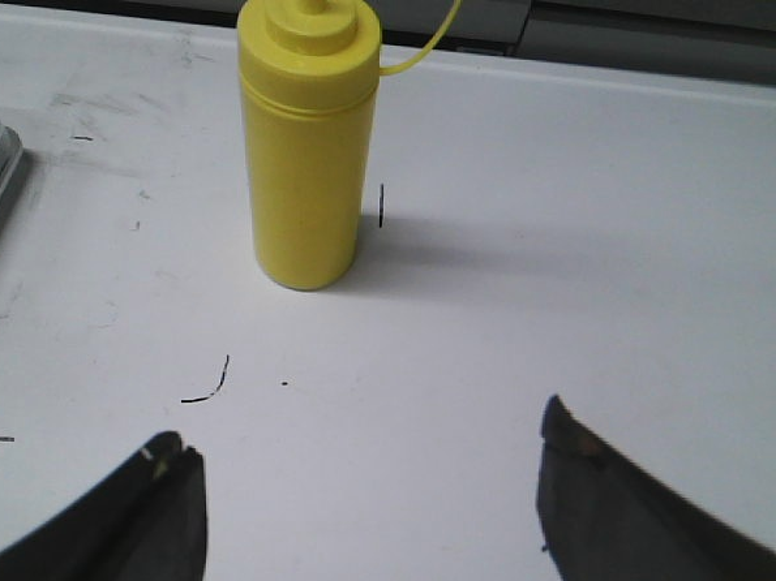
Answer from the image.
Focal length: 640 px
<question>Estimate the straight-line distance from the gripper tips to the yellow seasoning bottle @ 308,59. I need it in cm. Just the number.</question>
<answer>19.1</answer>
